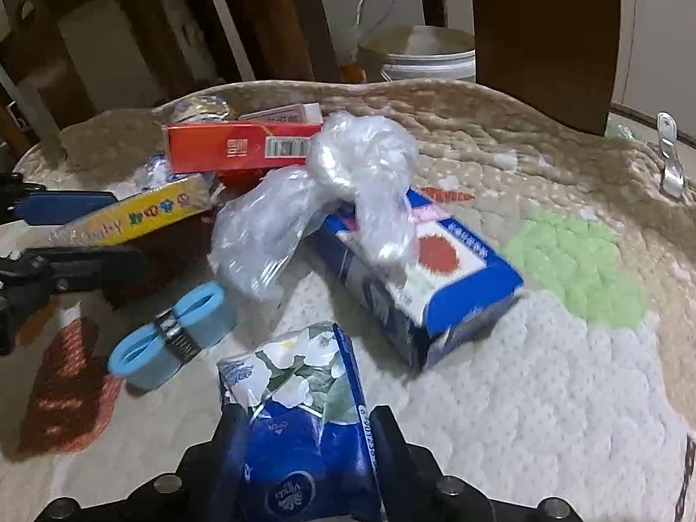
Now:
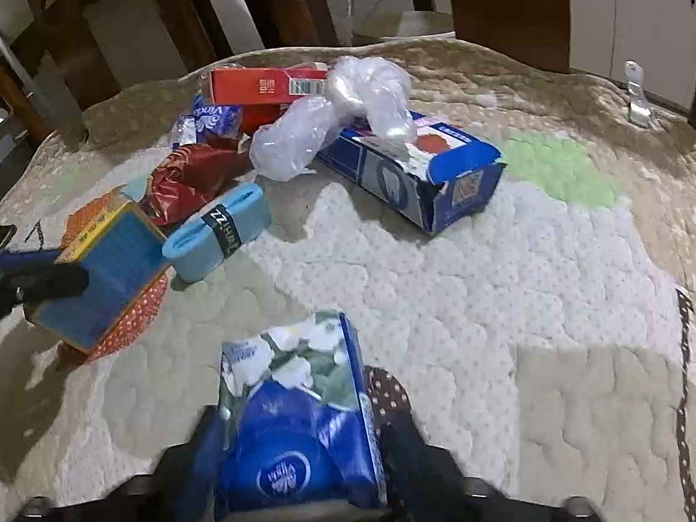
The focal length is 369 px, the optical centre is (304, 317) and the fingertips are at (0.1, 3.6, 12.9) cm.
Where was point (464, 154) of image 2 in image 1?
[475, 286]
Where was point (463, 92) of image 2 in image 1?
[479, 149]
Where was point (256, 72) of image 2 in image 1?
[225, 129]
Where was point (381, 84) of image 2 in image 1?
[380, 157]
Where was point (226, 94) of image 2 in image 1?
[187, 159]
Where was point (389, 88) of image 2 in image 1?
[389, 163]
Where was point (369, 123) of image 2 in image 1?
[359, 219]
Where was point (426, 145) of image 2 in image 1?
[428, 257]
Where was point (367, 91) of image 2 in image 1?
[361, 169]
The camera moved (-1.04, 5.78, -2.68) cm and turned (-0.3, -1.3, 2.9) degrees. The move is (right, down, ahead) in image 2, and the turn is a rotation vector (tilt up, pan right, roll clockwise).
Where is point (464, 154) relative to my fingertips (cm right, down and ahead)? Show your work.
In image 1: (475, 286)
Lens distortion: too large to triangulate
Depth ≈ 14.2 cm
Right of the camera ≈ 7.2 cm
Down from the camera ≈ -7.3 cm
Offset = (right, down, depth) − fingertips = (7.2, -7.3, 14.2) − (0.1, 3.6, 12.9) = (7.1, -10.9, 1.3) cm
Is that point where the fingertips would close? no
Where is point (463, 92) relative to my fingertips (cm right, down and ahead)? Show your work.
In image 1: (479, 149)
Lens distortion: too large to triangulate
Depth ≈ 22.8 cm
Right of the camera ≈ 12.4 cm
Down from the camera ≈ -17.5 cm
Offset = (right, down, depth) − fingertips = (12.4, -17.5, 22.8) − (0.1, 3.6, 12.9) = (12.3, -21.1, 9.9) cm
Is that point where the fingertips would close? no
